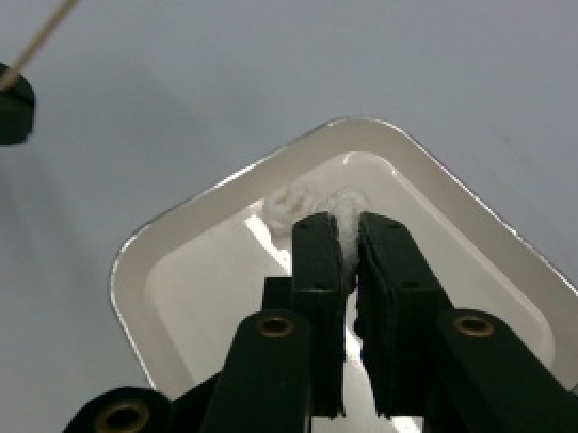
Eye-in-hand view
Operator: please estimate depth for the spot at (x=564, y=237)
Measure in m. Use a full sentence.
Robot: Measured from the camera, the spot at (x=564, y=237) is 0.200 m away.
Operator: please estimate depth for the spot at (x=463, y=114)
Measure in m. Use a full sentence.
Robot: Measured from the camera, the spot at (x=463, y=114) is 0.244 m away.
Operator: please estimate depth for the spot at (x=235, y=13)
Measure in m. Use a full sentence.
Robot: Measured from the camera, the spot at (x=235, y=13) is 0.309 m away.
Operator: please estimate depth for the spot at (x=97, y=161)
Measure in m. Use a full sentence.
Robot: Measured from the camera, the spot at (x=97, y=161) is 0.250 m away.
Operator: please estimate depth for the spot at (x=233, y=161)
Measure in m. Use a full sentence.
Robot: Measured from the camera, the spot at (x=233, y=161) is 0.241 m away.
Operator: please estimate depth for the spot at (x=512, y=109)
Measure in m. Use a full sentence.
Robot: Measured from the camera, the spot at (x=512, y=109) is 0.242 m away.
